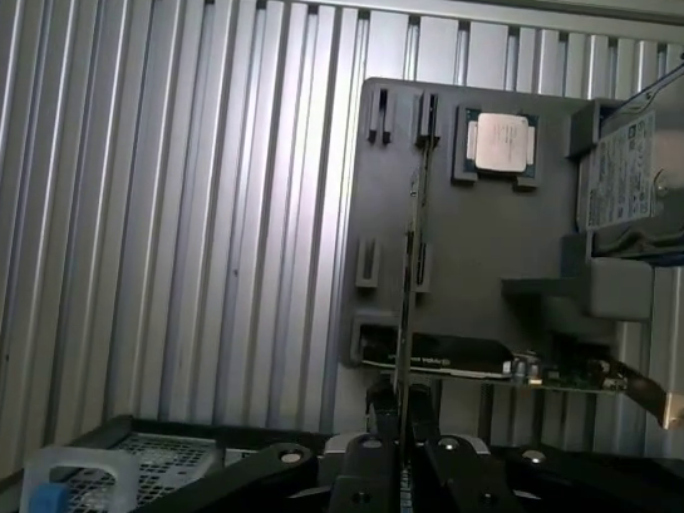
what is distance between the hard drive @ (657, 169) and the tray @ (485, 243)
(Unit: cm) About 12.6 cm
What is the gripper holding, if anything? A thin, upright board seen edge-on
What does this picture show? A robot gripper works in front of a ribbed metallic surface, where a grey moulded holder carries computer parts.
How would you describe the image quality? Somewhat dim and slightly soft
When you look at this picture and think about how far things are from the camera, which would you say is nearer, the spot @ (561, 373) or the tray @ (485, 243)? The spot @ (561, 373)
What distance separates the spot @ (561, 373) from the processor @ (501, 143)? (Unit: cm) About 16.6 cm
In terms of distance from the camera, does point (325, 264) exceed the hard drive @ (657, 169)? Yep
